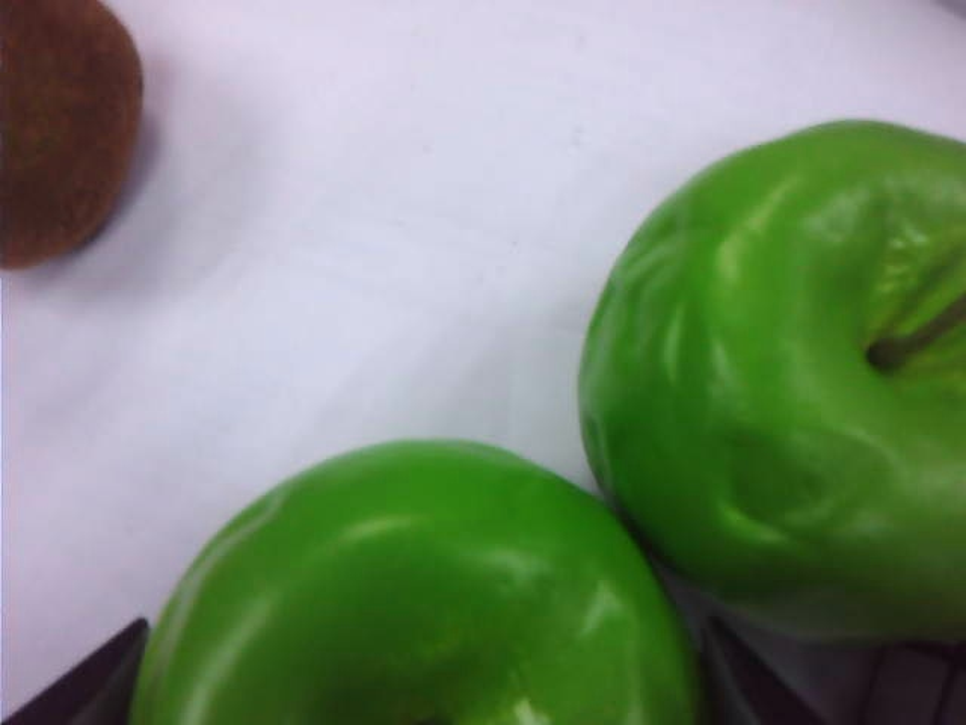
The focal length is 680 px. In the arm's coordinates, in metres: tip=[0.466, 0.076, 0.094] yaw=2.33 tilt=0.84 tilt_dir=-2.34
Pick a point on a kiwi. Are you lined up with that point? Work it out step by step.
Kiwi: at (68, 53)
Going straight down, the gripper lands at: (427, 627)
Error right in the image ≈ -0.081 m
Error up in the image ≈ 0.108 m
Image right, in the arm's axes = (cos(yaw), sin(yaw)) = (cos(2.33), sin(2.33)) = (-0.688, 0.725)
Image up, in the arm's axes = (-sin(yaw), cos(yaw)) = (-0.725, -0.688)
Move = error right · image right + error up · image up = -0.081 · (-0.688, 0.725) + 0.108 · (-0.725, -0.688) = (-0.023, -0.133) m
Goal = tip + move = (0.466, 0.076) + (-0.023, -0.133) = (0.443, -0.057) m
Distance to move = √((-0.023)² + (-0.133)²) = 0.135 m
Lined up (within 0.02 m)? 0.135 ≥ 0.02, so no
